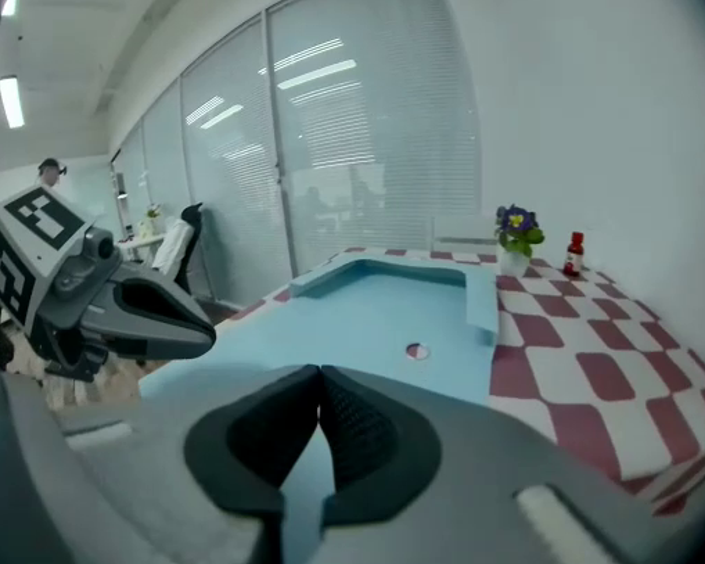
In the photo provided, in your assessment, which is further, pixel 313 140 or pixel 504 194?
pixel 313 140

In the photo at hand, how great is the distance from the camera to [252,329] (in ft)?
0.956

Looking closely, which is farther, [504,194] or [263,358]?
[504,194]

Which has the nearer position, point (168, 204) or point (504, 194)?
point (504, 194)

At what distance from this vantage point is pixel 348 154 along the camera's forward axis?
0.983m

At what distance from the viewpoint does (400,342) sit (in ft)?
0.853

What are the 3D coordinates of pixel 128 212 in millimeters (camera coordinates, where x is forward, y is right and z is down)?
(2134, -3664, -1086)

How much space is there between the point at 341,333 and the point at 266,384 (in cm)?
20.0

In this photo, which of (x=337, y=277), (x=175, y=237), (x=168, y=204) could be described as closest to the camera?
(x=337, y=277)

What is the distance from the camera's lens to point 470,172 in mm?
844

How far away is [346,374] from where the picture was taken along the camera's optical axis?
0.101 meters

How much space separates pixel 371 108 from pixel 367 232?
64.7cm

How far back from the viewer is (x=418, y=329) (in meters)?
0.284

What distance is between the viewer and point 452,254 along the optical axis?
60.9 centimetres

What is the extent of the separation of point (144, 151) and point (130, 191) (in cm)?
91.9

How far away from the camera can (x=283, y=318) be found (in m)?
0.319

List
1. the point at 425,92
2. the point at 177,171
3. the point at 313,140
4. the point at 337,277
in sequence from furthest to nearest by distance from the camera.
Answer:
the point at 177,171 > the point at 313,140 > the point at 425,92 > the point at 337,277

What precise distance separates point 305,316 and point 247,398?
25.5 cm

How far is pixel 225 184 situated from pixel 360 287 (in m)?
1.546

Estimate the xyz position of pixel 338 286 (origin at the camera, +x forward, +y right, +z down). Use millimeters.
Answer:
(424, -28, 9)

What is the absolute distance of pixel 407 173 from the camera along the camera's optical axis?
936 mm

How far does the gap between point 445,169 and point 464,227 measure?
285mm

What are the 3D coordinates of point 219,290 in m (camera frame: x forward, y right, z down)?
(1.842, -1.331, 0.105)
